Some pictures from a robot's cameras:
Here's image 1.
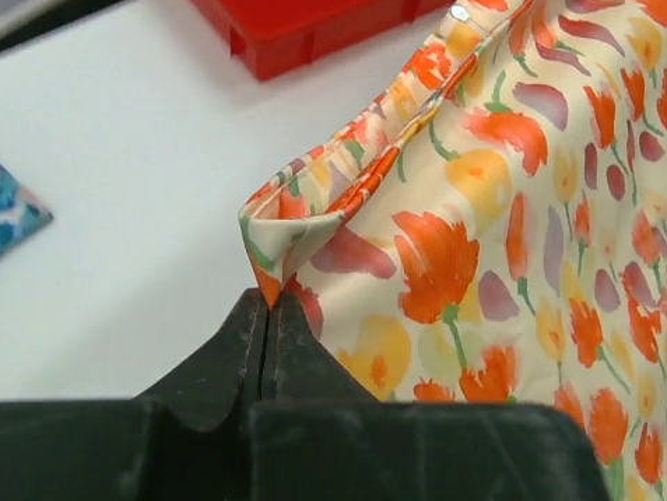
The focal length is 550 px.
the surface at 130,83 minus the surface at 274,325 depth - 44.1cm.
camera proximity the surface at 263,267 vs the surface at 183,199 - The surface at 263,267.
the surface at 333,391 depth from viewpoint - 8.1cm.
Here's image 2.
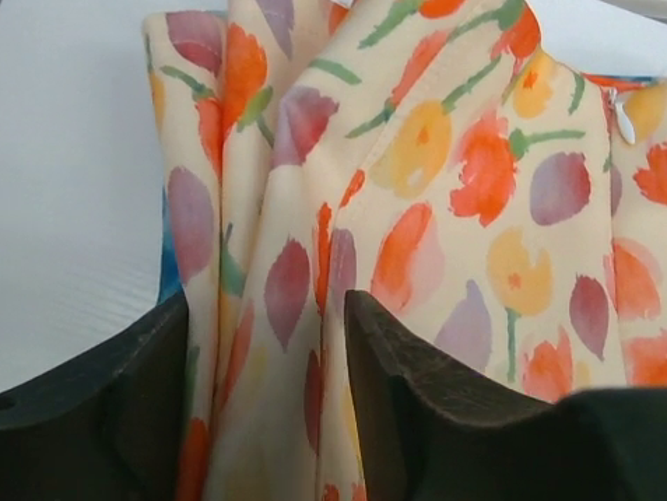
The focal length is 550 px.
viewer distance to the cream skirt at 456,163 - 18.6cm.
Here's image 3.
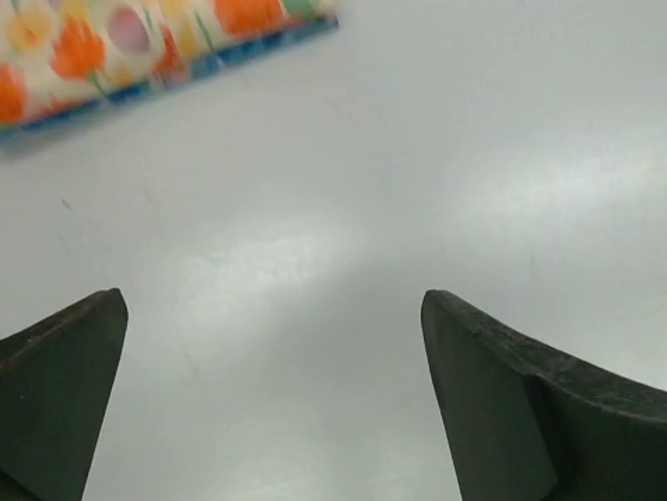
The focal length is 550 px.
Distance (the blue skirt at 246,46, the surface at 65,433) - 26.8cm.
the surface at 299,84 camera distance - 32.8cm.
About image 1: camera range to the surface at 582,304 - 26.9cm.
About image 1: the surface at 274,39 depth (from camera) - 51.9cm.
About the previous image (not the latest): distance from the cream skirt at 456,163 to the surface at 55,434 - 15.5cm.
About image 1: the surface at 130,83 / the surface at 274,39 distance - 16.2cm.
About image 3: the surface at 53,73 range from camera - 28.5cm.
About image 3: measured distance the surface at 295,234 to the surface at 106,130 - 13.4cm.
